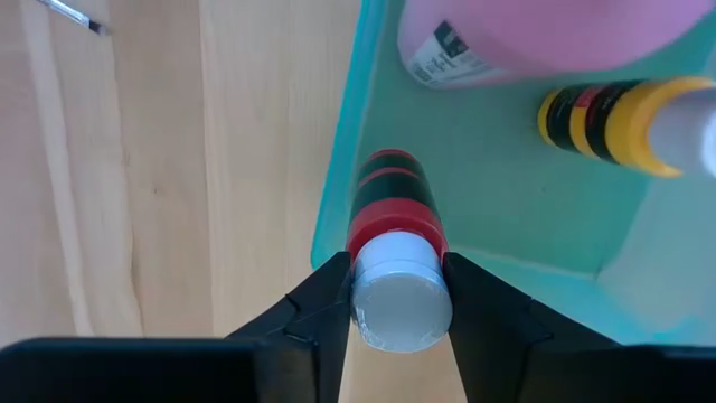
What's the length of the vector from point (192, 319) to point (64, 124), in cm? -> 14 centimetres
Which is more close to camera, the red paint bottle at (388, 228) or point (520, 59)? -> point (520, 59)
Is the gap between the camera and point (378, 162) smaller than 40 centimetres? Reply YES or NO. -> YES
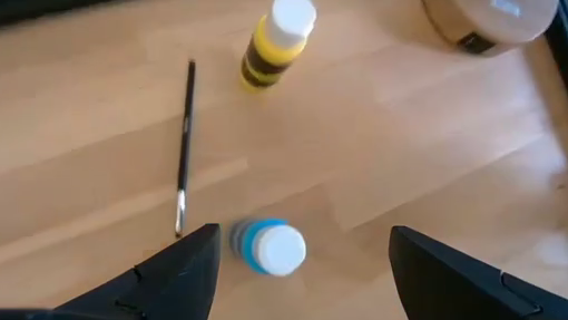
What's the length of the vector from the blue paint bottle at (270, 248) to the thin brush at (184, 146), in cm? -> 13 centimetres
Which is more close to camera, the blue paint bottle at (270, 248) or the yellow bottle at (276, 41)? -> the blue paint bottle
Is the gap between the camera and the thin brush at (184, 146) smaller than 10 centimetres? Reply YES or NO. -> NO
